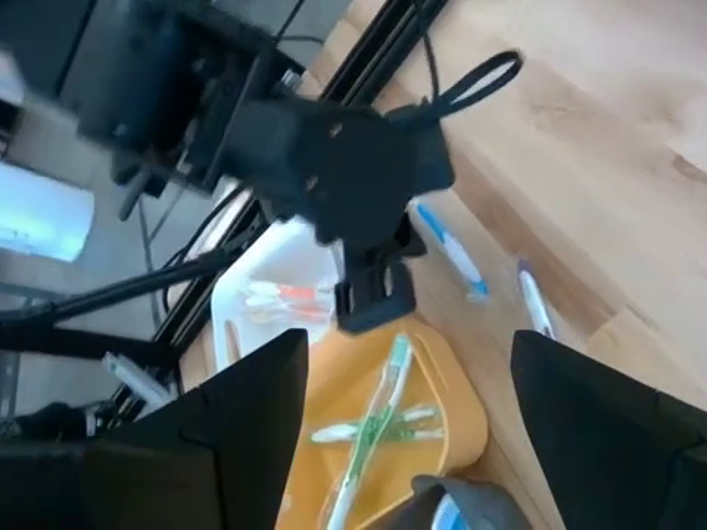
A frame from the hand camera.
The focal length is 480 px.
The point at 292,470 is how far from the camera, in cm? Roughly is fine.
44
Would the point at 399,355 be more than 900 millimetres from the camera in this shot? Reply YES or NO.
NO.
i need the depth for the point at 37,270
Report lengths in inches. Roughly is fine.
204
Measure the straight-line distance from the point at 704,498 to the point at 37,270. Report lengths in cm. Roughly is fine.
618
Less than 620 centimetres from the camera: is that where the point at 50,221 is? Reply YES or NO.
YES.
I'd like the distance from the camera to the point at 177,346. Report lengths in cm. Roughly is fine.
75
